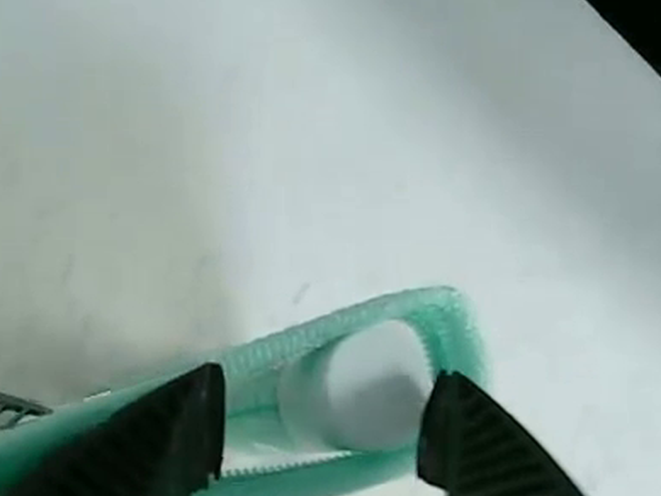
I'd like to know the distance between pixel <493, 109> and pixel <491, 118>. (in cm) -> 0.5
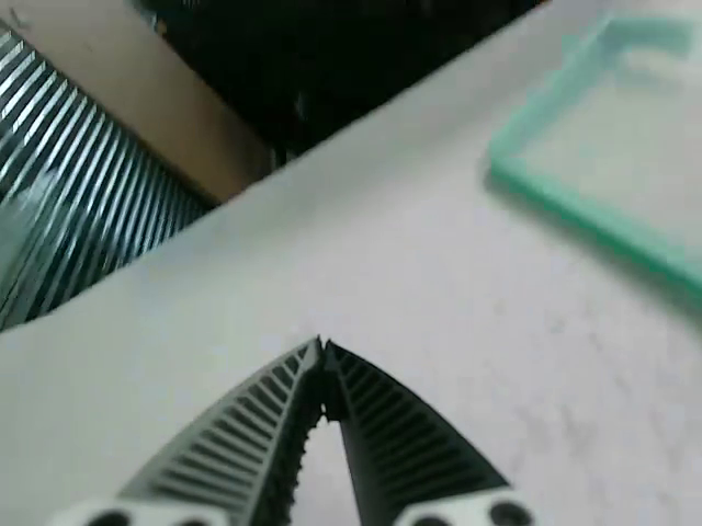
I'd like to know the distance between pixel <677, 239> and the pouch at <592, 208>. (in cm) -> 4.6
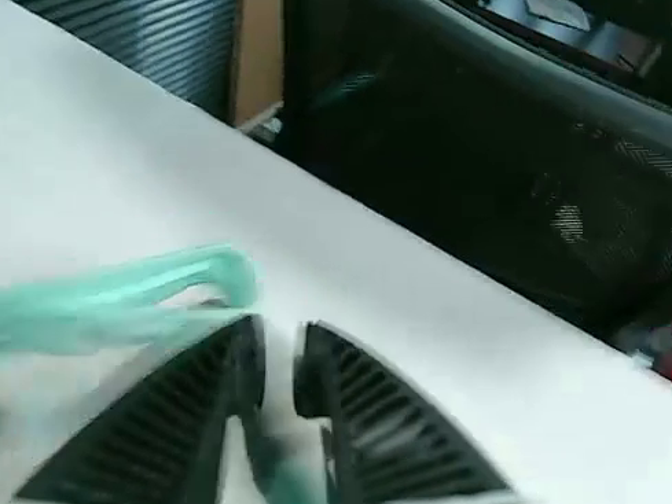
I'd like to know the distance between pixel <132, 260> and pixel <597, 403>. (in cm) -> 35.4
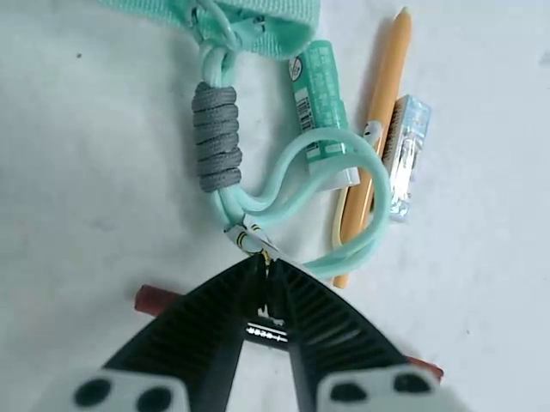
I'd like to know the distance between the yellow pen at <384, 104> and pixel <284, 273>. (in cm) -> 10.2
